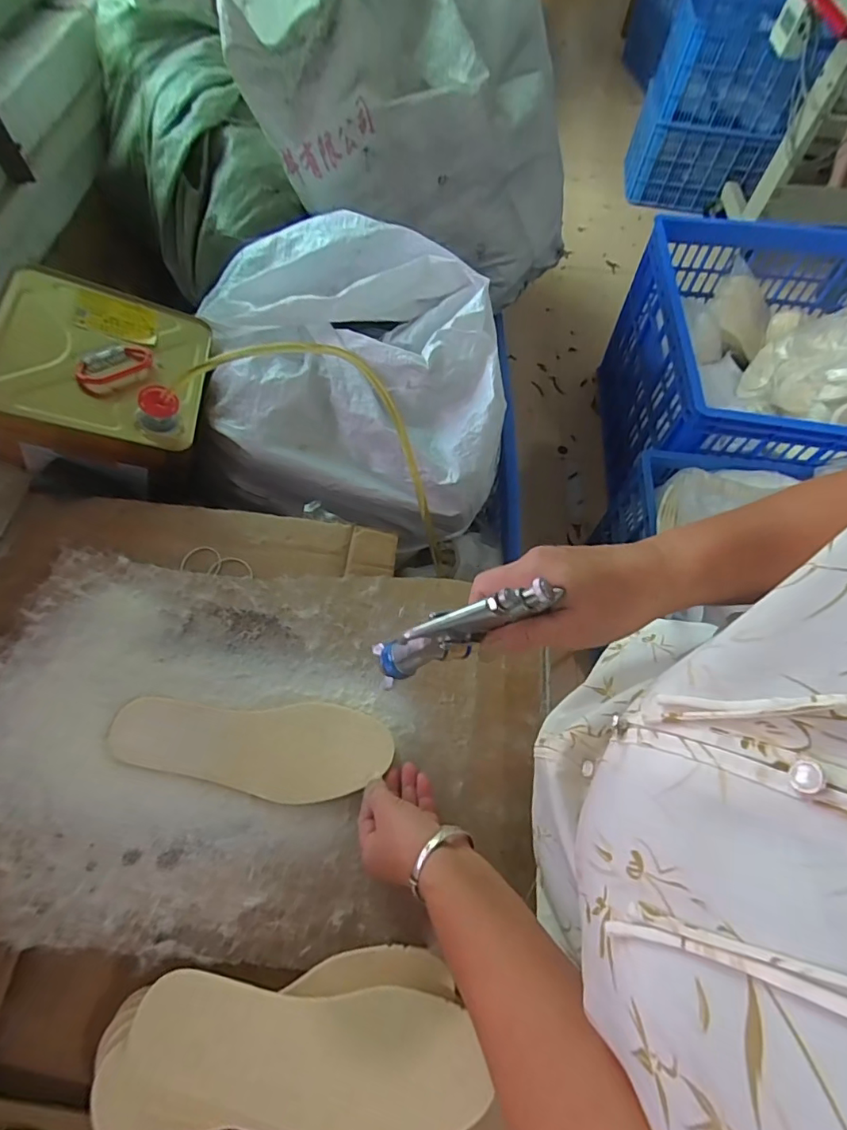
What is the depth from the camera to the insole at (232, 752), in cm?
49.8
